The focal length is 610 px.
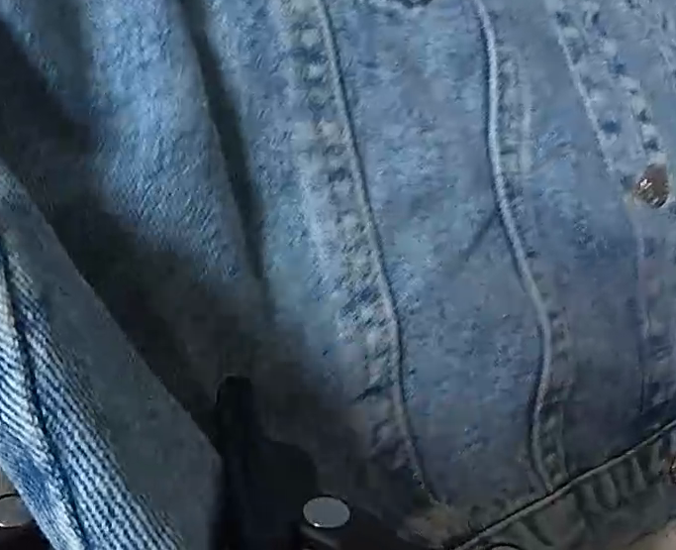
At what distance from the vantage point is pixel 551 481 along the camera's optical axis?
16.3 centimetres

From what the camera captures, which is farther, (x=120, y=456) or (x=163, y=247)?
(x=163, y=247)

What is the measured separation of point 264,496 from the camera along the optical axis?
0.284ft

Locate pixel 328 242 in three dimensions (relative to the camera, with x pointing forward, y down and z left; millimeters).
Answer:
(134, -7, 2)

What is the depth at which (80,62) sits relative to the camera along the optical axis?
11.2 cm

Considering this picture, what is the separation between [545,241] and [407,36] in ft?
0.227

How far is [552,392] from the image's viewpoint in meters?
0.164

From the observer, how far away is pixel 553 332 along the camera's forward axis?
0.549ft

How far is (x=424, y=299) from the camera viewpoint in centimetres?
14.5

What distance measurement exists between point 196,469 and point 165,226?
0.049 meters

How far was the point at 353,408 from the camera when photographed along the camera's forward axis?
5.26 inches

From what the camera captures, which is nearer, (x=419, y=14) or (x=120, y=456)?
(x=120, y=456)

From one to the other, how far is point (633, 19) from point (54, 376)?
0.276 m

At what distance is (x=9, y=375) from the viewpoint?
0.221 ft

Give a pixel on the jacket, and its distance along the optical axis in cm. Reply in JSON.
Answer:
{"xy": [309, 85], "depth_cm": 13.7}

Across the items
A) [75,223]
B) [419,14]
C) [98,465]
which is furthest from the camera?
[419,14]

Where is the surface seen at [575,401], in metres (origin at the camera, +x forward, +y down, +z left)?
(0.169, 0.037, -0.072)

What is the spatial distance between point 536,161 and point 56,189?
0.440 feet
